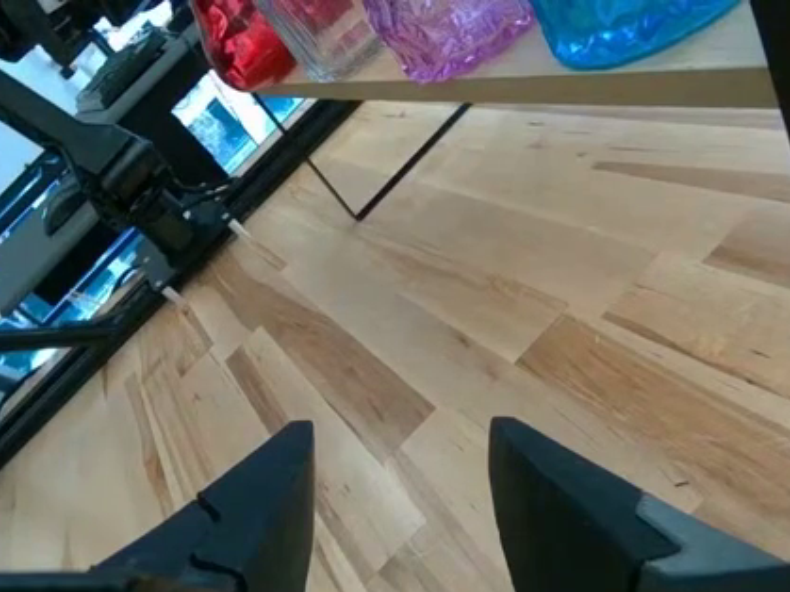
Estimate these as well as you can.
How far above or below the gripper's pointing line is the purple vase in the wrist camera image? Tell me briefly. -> Estimate: 8.1 cm up.
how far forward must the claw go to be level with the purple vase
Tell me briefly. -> The purple vase: 14.9 cm.
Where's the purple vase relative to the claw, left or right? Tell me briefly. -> Looks like right.
